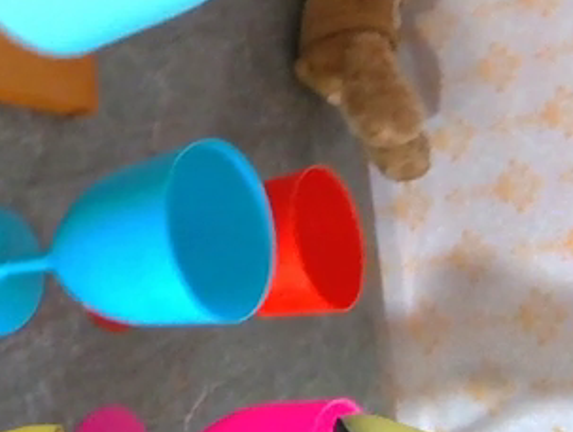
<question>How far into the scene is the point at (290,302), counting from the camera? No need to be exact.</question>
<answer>Roughly 41 cm</answer>
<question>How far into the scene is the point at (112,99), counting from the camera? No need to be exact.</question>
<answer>Roughly 53 cm</answer>
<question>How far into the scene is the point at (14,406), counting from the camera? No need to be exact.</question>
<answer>Roughly 42 cm</answer>
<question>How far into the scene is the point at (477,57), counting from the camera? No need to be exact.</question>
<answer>Roughly 90 cm</answer>
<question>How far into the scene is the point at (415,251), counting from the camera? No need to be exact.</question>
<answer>Roughly 91 cm</answer>
